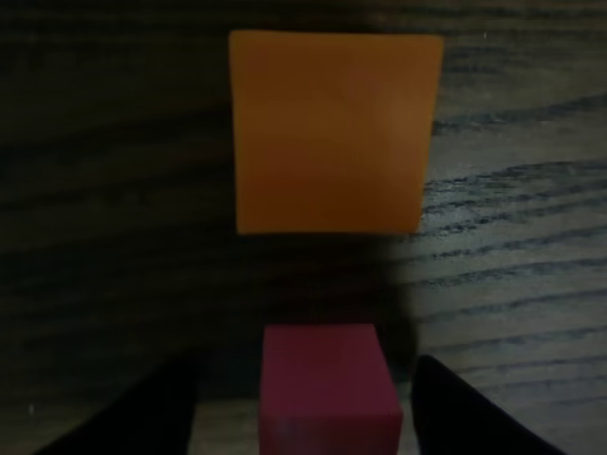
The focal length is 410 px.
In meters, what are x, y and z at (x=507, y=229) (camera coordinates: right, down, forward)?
(0.043, 0.000, 0.087)

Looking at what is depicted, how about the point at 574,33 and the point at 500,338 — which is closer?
the point at 574,33

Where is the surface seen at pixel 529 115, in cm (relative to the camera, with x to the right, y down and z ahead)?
(4.3, -2.1, 7.8)

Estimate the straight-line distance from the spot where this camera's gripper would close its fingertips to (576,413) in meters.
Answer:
0.076

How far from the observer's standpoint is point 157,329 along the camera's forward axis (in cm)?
9.2

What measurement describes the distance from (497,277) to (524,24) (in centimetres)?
5.1

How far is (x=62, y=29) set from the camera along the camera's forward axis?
6.9 cm

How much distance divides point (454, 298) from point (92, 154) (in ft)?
0.268

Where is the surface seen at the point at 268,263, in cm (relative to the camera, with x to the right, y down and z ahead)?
(-0.7, 0.8, 8.7)

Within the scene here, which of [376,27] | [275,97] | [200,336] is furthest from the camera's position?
[200,336]

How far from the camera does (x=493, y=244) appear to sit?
88 mm

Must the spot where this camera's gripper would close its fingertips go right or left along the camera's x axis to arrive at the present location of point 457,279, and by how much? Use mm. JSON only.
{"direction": "right", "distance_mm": 35}

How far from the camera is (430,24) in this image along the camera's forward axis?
2.81 inches

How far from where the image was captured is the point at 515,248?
0.089 metres

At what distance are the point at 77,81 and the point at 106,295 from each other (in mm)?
44

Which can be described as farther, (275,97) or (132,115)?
(132,115)

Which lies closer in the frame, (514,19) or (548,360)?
(514,19)

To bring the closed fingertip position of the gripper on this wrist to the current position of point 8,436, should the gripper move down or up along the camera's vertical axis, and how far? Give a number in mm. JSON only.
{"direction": "down", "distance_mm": 17}

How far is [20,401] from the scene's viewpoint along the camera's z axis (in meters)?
0.098

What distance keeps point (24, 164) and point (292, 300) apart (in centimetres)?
6.0

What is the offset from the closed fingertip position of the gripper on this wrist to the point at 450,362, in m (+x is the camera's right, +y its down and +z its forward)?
(0.037, -0.003, 0.004)

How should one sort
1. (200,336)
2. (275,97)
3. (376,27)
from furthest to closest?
1. (200,336)
2. (376,27)
3. (275,97)

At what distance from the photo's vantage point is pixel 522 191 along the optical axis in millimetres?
84

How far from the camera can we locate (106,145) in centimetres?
7.6

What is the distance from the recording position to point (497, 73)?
0.075m

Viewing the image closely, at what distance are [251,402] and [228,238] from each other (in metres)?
0.045

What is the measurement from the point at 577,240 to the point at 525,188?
18 mm
